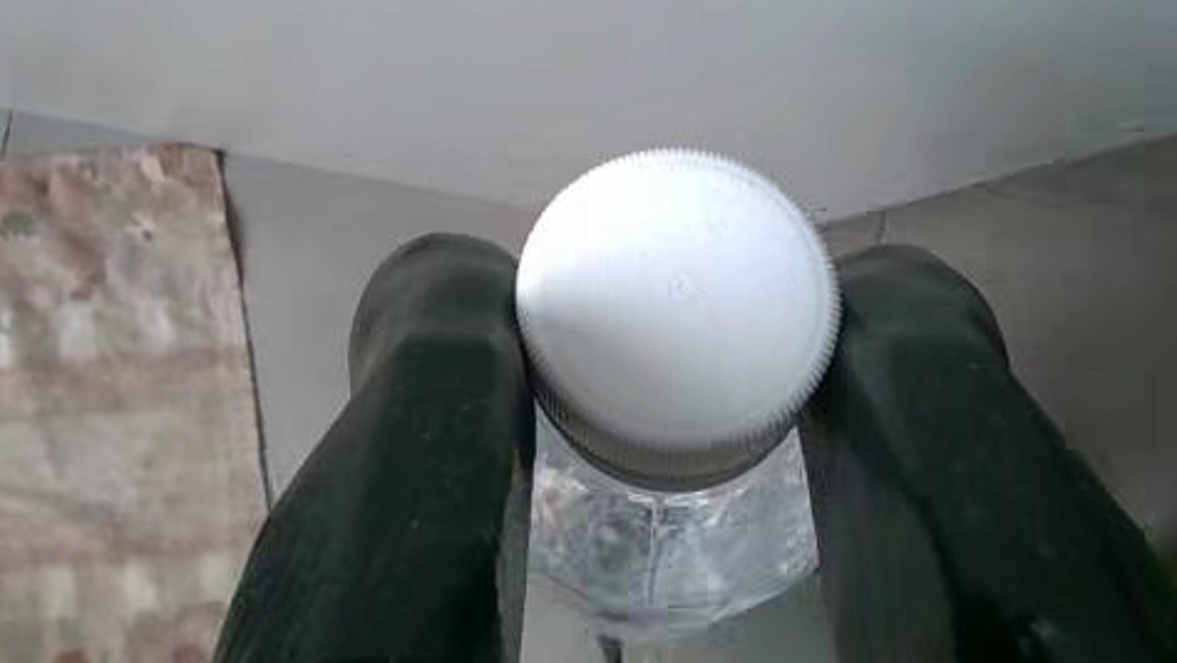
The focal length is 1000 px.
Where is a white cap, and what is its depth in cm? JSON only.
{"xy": [674, 276], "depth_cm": 8.2}
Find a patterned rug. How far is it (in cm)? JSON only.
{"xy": [28, 487], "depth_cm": 64.3}
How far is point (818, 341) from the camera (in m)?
0.079
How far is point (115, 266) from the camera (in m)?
0.650
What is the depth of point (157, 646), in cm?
64.1
